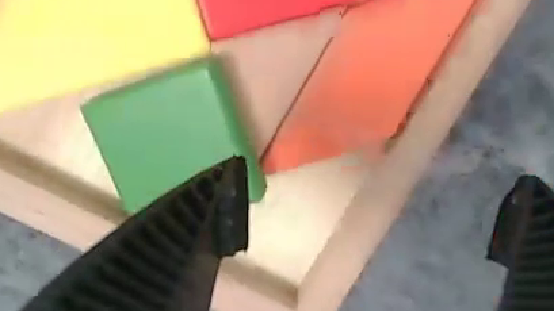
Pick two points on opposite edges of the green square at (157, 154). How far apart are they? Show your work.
Real size ≈ 3.4 cm
Endpoints: (110, 172), (242, 123)
Apparent size = √((242 - 110)² + (172 - 123)²) = 141 px
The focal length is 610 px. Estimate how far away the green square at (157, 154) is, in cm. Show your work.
Distance from the camera = focal length · real size / apparent size = 610 · 3.4 / 141 = 14.7 cm
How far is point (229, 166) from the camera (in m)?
0.117
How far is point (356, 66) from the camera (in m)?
0.148
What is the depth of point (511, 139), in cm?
16.0
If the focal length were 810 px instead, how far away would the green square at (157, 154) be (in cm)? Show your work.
Distance from the camera = focal length · real size / apparent size = 810 · 3.4 / 141 = 19.5 cm
